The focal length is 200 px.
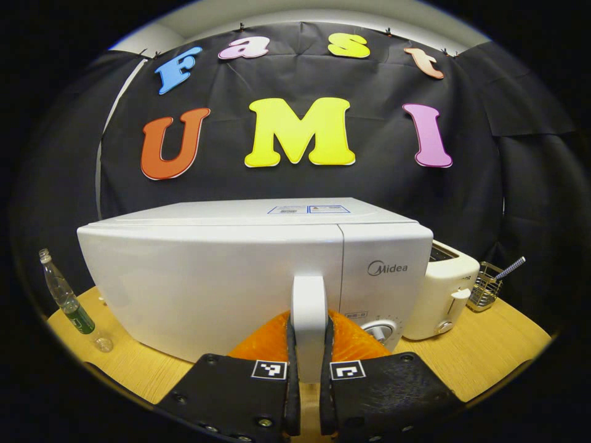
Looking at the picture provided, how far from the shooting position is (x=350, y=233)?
0.121 meters

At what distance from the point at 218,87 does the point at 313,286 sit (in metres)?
0.765

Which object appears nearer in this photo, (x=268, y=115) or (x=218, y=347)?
(x=218, y=347)

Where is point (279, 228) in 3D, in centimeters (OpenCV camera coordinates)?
(-1.1, 0.5, 12.9)

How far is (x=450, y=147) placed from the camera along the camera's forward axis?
1.609ft

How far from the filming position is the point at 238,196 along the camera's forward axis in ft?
1.861

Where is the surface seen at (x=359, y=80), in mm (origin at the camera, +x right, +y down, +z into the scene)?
(209, -572, 498)

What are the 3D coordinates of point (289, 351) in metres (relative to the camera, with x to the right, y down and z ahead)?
(-0.005, 0.075, 0.080)

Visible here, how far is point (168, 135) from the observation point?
522 mm

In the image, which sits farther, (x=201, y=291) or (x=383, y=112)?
(x=383, y=112)

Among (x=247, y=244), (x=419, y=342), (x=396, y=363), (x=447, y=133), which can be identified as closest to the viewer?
(x=396, y=363)

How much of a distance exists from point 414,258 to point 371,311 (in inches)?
2.24

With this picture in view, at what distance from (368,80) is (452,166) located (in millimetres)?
462

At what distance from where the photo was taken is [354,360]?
0.223 feet

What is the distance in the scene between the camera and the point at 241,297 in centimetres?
12.9

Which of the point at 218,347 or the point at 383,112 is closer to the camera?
the point at 218,347

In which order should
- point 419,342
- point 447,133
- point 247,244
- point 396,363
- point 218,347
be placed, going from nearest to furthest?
point 396,363, point 247,244, point 218,347, point 419,342, point 447,133

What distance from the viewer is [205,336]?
5.49 inches

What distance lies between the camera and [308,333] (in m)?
0.100

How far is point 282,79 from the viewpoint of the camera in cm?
50.6

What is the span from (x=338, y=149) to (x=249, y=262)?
1.745 ft

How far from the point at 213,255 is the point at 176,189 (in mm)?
562

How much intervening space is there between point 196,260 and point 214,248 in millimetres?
19
